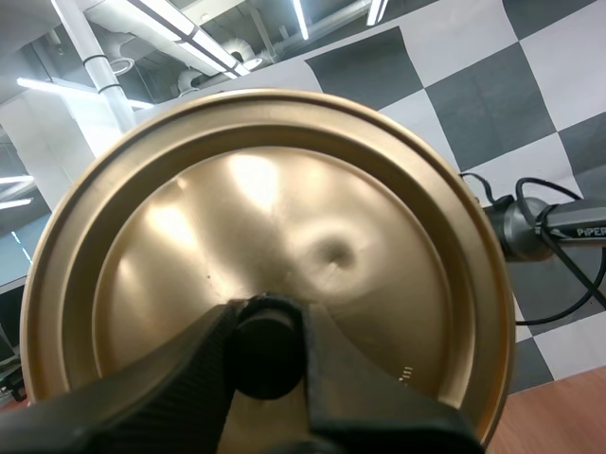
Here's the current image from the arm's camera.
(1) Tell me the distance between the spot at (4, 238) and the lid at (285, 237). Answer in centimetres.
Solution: 606.6 cm
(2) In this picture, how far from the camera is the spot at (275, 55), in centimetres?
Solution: 464.3 cm
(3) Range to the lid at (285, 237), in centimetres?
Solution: 14.9 cm
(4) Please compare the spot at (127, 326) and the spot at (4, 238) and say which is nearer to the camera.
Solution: the spot at (127, 326)
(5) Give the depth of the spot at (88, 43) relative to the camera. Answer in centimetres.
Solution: 70.9 cm
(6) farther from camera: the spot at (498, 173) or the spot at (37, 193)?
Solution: the spot at (37, 193)
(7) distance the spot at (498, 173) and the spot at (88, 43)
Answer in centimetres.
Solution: 80.1 cm
